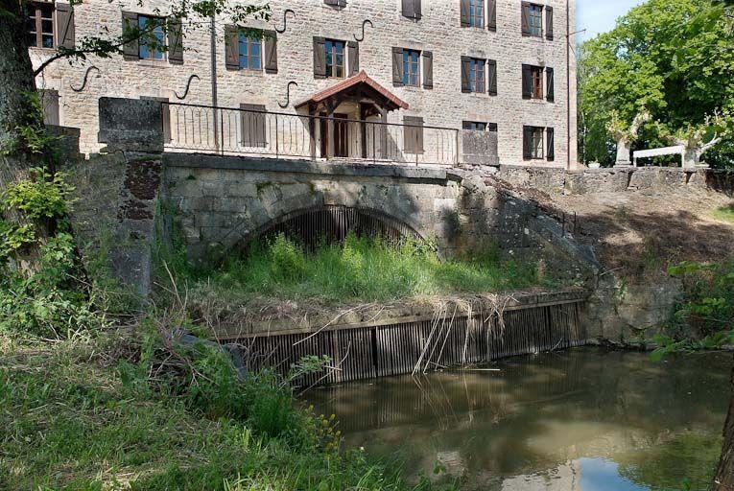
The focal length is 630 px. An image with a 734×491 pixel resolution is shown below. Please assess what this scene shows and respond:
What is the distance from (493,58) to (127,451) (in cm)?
2320

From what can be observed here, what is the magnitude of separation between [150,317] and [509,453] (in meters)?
3.89

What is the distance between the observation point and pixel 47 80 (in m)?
17.9

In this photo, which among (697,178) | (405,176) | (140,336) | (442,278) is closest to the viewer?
(140,336)

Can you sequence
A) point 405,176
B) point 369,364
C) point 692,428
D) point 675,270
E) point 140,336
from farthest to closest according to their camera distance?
point 405,176 > point 369,364 > point 692,428 > point 140,336 > point 675,270

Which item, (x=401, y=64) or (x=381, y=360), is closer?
(x=381, y=360)

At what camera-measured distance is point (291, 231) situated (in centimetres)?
1206

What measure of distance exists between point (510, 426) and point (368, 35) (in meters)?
17.4

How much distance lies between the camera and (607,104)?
28719 millimetres

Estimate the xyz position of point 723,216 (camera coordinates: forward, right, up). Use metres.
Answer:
(16.91, 9.65, 0.79)

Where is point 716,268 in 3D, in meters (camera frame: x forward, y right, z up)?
(3.35, 1.87, -0.12)

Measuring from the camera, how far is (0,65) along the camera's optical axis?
211 inches

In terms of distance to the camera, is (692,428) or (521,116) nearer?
(692,428)

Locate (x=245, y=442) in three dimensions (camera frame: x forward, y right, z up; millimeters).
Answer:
(3689, -719, -1163)

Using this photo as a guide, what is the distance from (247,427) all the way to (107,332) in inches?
72.6

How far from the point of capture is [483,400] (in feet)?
27.4

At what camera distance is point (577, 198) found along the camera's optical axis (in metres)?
17.1

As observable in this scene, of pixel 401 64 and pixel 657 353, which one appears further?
pixel 401 64

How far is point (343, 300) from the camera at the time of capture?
9.25 m

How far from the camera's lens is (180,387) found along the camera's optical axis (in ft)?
15.5

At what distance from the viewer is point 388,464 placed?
4.93m

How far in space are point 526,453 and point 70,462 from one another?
4752 millimetres

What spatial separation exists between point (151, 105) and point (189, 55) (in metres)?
10.8
